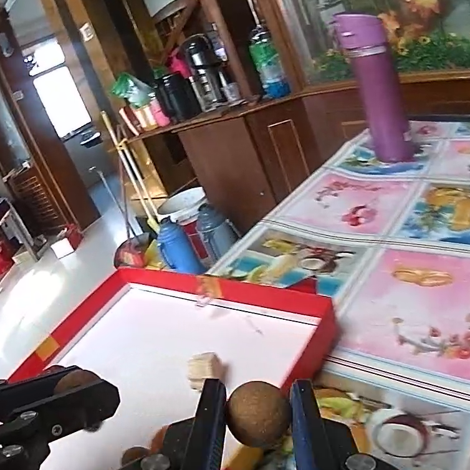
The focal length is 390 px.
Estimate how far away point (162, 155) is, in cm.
204.9
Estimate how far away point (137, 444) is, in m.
0.241
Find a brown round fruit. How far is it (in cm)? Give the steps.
Pixel: (260, 413)
Edge pixels: (255, 447), (262, 381)
Apparent size = sqrt((262 - 255)**2 + (447 - 381)**2) = 66 px
Actual size ~ 2.0 cm
Distance = focal length * actual size / apparent size = 390 * 2.0 / 66 = 11.8 cm
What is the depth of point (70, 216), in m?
3.331
